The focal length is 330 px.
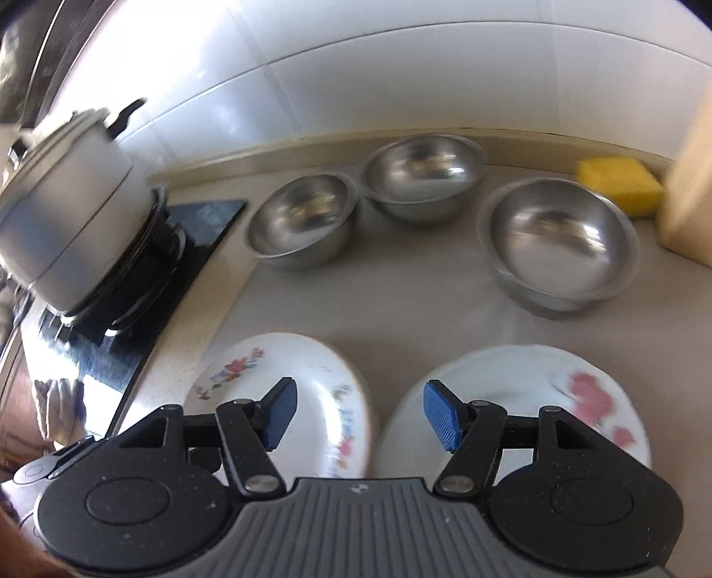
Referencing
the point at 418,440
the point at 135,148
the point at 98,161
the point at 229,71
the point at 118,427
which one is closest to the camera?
the point at 418,440

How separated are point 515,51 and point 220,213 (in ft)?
1.396

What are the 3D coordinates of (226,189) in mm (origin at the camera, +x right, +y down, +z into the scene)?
(-225, -202, 493)

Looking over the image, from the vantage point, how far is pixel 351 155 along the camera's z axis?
15.17 inches

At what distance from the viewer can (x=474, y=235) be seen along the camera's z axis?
275 millimetres

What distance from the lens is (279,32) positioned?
0.862 feet

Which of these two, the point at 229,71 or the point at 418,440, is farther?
the point at 229,71

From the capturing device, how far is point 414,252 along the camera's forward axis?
287mm

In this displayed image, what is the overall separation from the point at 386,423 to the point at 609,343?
17.0cm

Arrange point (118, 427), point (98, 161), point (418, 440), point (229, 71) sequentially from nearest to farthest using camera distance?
point (418, 440) → point (98, 161) → point (118, 427) → point (229, 71)

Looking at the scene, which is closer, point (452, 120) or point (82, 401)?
point (452, 120)

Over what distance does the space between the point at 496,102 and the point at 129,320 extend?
507mm

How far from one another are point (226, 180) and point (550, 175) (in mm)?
497

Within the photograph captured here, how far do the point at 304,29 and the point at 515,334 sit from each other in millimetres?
360

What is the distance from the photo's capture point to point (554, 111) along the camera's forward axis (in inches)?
9.36

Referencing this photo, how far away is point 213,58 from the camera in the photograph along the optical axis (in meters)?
0.311

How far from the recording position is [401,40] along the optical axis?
23.9cm

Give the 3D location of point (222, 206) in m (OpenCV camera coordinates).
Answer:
(-0.208, -0.156, 0.449)

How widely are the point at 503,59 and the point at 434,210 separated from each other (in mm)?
168

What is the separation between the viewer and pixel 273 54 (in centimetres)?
29.2

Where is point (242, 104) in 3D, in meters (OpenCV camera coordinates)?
(-0.166, -0.289, 0.378)

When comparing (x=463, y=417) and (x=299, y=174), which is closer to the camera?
(x=463, y=417)

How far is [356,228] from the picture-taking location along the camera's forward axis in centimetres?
32.8
